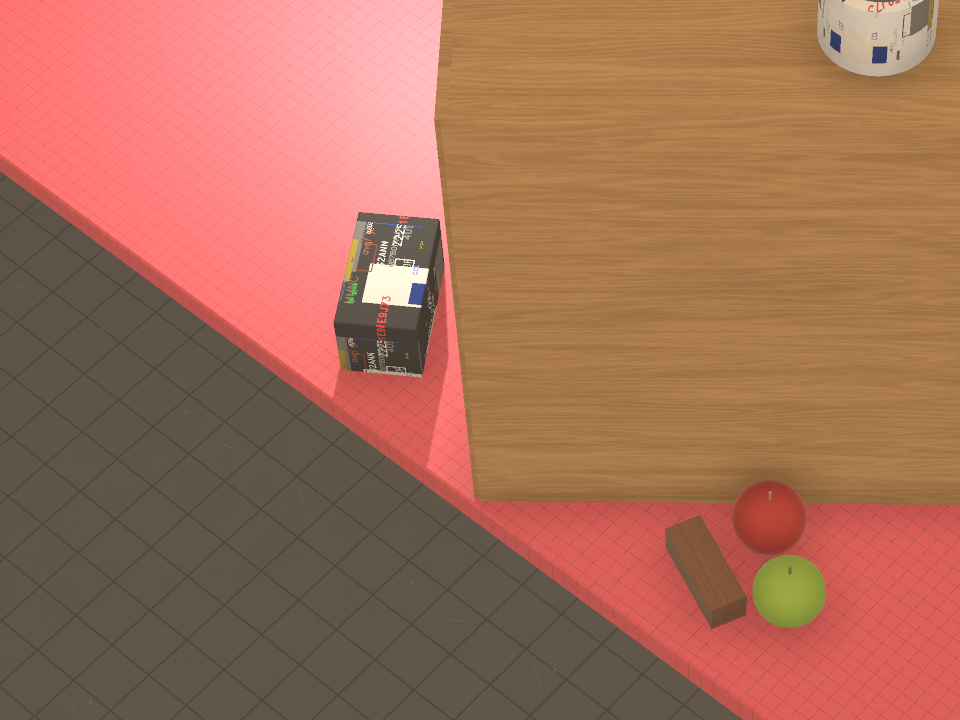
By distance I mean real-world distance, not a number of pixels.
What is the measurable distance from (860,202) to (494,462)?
457mm

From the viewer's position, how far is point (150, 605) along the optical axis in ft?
11.518

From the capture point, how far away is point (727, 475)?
265.3 centimetres

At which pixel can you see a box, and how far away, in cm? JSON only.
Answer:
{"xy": [389, 294], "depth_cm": 274.9}

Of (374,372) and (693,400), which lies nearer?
(693,400)

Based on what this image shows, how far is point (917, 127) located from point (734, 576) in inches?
19.45

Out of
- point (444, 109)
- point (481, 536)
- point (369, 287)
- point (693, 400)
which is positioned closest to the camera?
point (444, 109)

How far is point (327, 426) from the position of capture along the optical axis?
3640mm

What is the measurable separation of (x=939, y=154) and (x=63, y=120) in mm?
1004

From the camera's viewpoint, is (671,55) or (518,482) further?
(518,482)

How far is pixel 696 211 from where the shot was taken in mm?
2365

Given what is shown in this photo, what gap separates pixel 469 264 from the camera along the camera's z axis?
7.979 feet

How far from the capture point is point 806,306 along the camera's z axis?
8.055ft

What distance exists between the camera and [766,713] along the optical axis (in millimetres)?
2565

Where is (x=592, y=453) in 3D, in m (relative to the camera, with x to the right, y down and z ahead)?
(0.094, 0.078, 2.636)

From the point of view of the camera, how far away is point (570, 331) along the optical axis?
8.192 ft

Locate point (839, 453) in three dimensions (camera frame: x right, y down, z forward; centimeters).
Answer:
(29.9, 7.8, 261.8)

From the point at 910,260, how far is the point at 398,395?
55.6 centimetres
